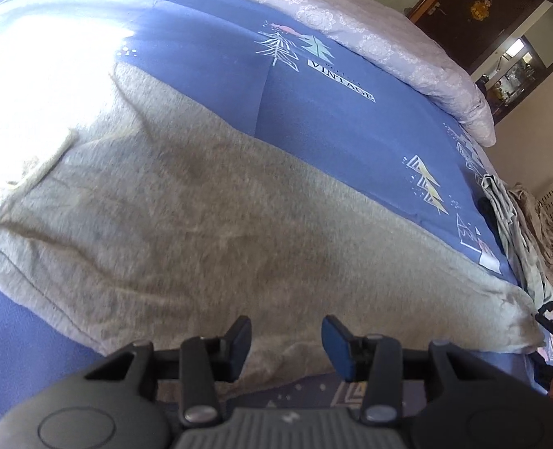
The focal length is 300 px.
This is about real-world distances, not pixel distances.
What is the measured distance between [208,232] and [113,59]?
0.28 m

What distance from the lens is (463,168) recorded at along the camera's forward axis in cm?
65.1

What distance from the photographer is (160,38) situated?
36.5 cm

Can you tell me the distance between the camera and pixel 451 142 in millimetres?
719

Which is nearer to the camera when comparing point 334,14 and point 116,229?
point 116,229

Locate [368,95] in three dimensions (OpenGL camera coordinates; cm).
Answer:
(19.2, 28.1, -59.2)

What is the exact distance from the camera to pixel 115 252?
169 millimetres

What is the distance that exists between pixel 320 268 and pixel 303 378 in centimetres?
9.0

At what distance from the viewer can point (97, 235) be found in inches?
6.67

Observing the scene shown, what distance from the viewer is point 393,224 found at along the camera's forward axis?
317 mm

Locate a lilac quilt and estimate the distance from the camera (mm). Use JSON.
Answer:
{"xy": [385, 41], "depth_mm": 727}

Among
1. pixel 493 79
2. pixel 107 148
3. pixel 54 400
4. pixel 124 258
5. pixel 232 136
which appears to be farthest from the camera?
pixel 493 79

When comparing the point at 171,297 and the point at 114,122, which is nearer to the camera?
the point at 171,297

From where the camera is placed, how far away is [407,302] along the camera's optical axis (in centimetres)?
26.8

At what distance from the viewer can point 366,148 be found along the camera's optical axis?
1.424ft

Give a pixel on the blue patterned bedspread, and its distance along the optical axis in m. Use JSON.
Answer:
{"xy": [324, 107], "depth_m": 0.448}

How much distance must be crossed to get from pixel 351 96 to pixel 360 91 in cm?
6.4

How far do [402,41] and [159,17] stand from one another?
801 millimetres

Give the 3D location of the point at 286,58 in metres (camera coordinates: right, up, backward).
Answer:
(0.014, 0.305, -0.500)
